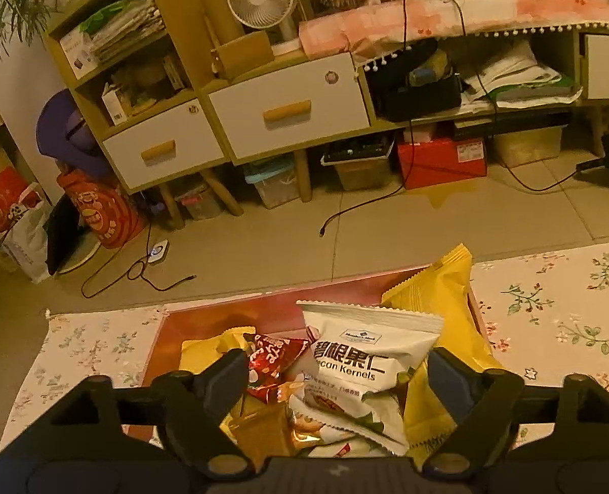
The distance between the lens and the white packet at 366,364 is 17.2 cm.
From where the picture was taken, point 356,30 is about 74.2 cm away.
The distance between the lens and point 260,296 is 29.4 cm.
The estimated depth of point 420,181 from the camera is 95.0 cm.
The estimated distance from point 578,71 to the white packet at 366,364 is 91.8 cm.
